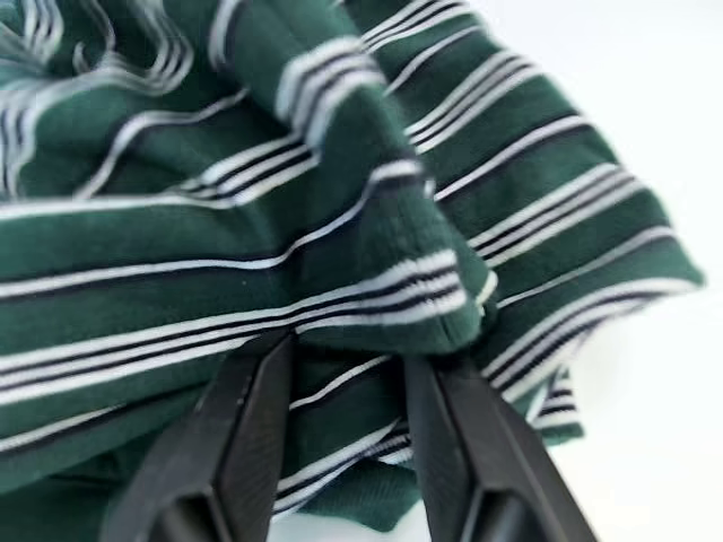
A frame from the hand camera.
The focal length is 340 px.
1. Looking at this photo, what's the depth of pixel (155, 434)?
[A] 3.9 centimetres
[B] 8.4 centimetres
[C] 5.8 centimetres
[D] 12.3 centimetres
B
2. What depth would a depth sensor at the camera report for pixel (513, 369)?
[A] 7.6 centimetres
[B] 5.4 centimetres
A
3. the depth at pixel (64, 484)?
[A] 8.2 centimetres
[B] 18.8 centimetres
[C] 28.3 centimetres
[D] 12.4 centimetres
A
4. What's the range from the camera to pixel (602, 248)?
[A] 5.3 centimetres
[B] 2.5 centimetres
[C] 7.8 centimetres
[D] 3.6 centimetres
C
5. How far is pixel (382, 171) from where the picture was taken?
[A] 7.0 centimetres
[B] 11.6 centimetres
A
